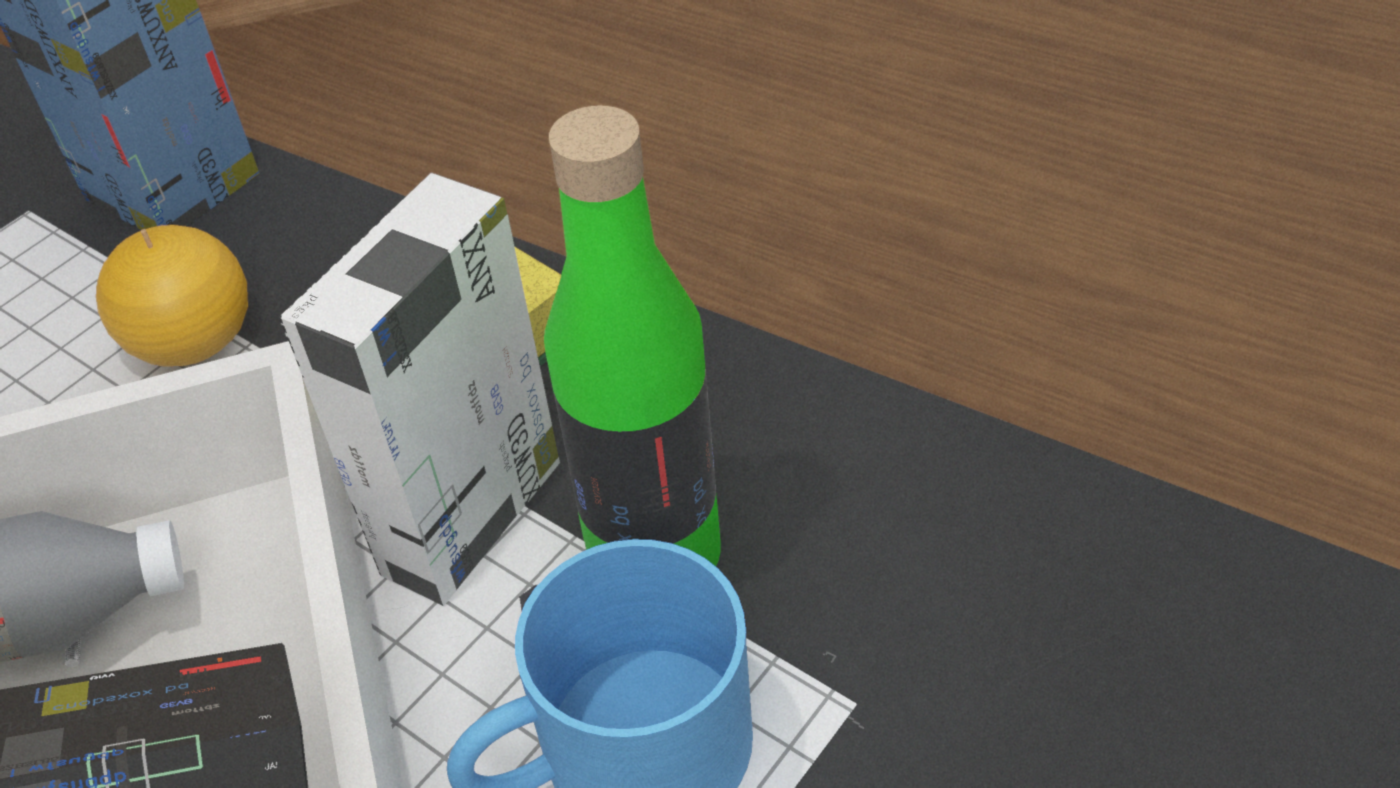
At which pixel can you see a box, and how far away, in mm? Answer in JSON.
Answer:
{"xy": [428, 383], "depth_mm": 559}

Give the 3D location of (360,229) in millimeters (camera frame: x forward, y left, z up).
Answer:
(808, 191, 93)

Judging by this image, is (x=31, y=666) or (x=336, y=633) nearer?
(x=336, y=633)

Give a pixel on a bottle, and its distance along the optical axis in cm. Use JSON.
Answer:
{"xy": [626, 351], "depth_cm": 51.6}

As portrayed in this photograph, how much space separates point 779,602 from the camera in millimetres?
622

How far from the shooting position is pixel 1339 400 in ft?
5.09

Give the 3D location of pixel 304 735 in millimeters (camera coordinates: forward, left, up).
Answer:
(588, 162, -140)

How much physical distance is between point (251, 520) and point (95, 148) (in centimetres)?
25.6

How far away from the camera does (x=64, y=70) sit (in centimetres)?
74.2

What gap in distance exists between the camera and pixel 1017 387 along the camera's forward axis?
62.76 inches

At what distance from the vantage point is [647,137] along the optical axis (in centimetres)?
194.1

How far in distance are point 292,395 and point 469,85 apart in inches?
59.21

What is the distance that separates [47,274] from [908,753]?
543 millimetres

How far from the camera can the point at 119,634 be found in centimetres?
62.8

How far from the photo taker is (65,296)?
30.89 inches

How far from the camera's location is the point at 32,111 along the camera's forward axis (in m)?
0.91

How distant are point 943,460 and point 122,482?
0.38m

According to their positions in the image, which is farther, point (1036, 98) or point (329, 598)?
point (1036, 98)

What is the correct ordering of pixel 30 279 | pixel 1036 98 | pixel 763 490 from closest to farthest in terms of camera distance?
pixel 763 490 → pixel 30 279 → pixel 1036 98
